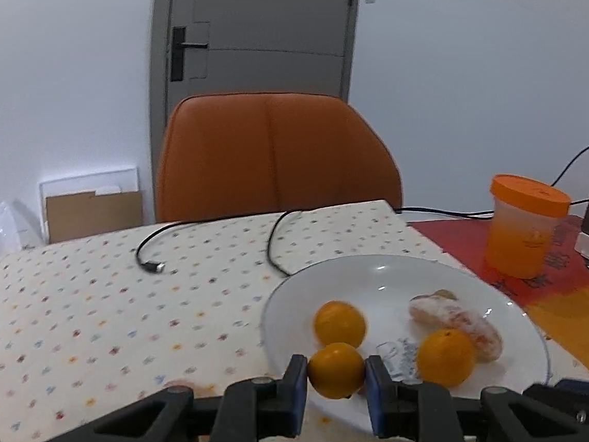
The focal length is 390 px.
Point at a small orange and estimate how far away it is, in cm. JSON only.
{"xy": [335, 369], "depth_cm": 14.4}
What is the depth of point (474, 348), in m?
0.254
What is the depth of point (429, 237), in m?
0.510
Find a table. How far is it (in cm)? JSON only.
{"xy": [83, 301], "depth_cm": 30.2}
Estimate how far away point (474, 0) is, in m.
0.882
